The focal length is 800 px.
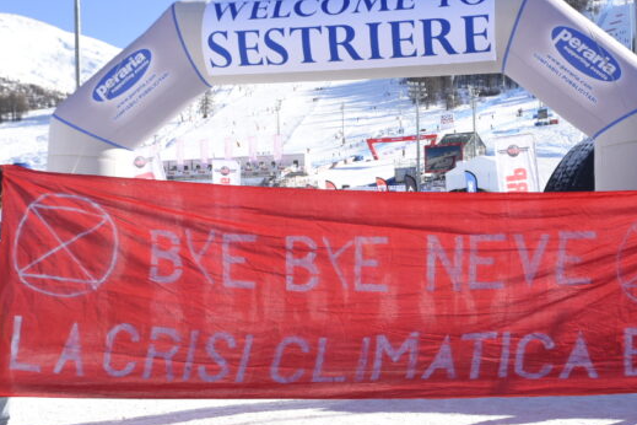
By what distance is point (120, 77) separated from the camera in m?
8.72

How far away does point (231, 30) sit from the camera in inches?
334

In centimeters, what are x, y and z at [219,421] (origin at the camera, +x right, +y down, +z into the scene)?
(-74, 156, 606)

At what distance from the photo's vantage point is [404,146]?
5730 cm

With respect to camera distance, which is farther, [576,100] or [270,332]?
[576,100]

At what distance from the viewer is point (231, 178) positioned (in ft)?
92.3

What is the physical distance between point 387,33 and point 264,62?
1327 millimetres

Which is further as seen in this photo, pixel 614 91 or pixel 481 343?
pixel 614 91

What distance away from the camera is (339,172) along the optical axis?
154ft

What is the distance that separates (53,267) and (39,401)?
2.56m

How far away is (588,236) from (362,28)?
13.8ft

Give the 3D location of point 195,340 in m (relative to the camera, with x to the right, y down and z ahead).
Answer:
(-0.71, 0.75, 4.76)

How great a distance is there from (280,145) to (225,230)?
3586 cm

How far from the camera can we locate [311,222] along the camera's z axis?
4966 mm

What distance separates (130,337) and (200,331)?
0.40m

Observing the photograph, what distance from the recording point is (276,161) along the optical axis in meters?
39.4

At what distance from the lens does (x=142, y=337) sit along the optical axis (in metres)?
4.78

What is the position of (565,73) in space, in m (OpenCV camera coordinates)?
(2.41, -1.37, 7.72)

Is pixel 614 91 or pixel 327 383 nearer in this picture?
pixel 327 383

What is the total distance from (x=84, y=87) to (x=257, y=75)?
1.87 m

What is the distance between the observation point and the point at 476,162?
81.2 feet

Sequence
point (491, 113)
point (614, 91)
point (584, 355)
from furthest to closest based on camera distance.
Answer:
point (491, 113)
point (614, 91)
point (584, 355)

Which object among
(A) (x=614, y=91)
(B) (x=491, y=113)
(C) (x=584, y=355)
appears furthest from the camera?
(B) (x=491, y=113)
